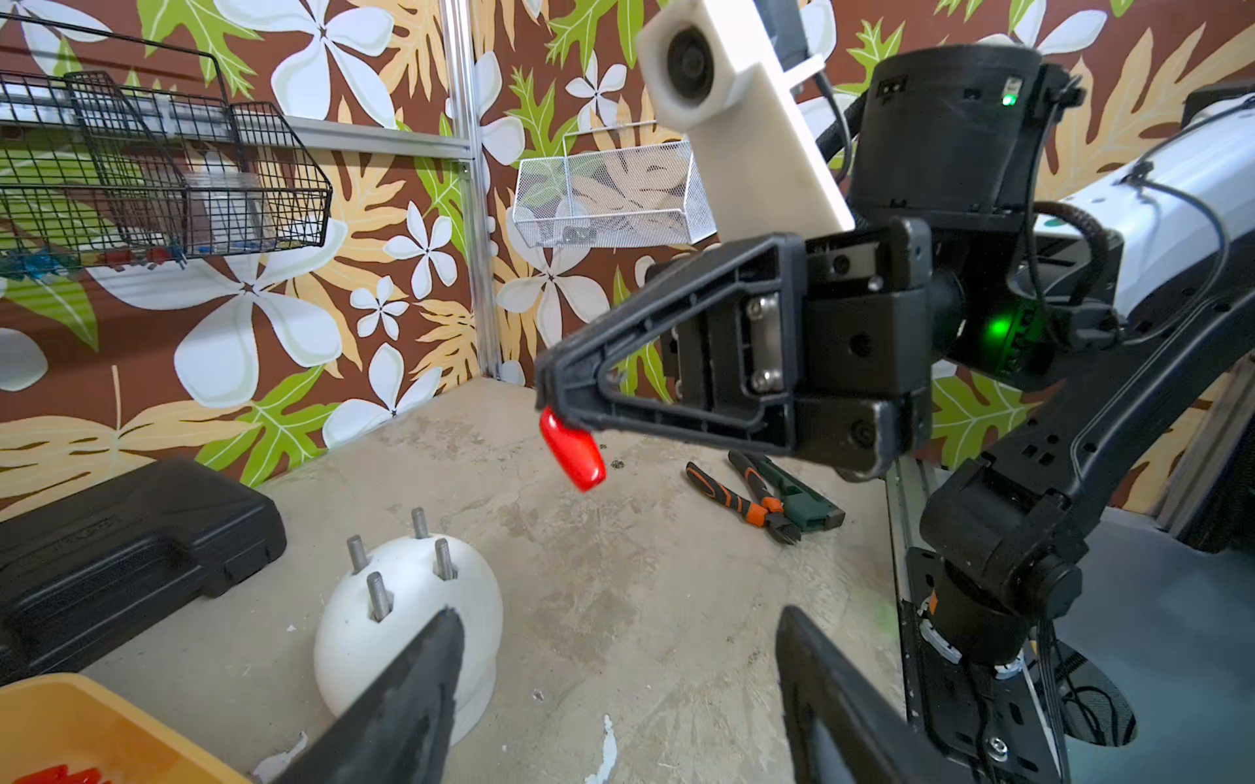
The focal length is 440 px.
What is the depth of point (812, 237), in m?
0.151
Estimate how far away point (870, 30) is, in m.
0.487
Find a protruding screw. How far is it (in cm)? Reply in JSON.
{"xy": [381, 605], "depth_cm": 26.0}
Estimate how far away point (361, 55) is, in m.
0.601
